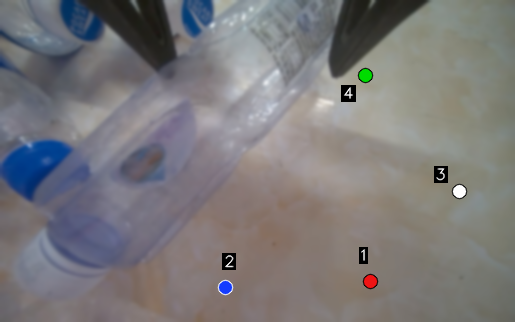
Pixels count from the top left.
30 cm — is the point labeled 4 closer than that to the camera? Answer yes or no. Yes
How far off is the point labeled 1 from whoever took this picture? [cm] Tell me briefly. The depth of the point labeled 1 is 9.5 cm.
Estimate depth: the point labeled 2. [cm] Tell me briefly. From the lens, the point labeled 2 is about 10.1 cm away.
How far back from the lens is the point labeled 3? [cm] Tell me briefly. The range from the camera to the point labeled 3 is 10.2 cm.
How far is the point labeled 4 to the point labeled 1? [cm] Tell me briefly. The distance separating the point labeled 4 and the point labeled 1 is roughly 12.1 cm.
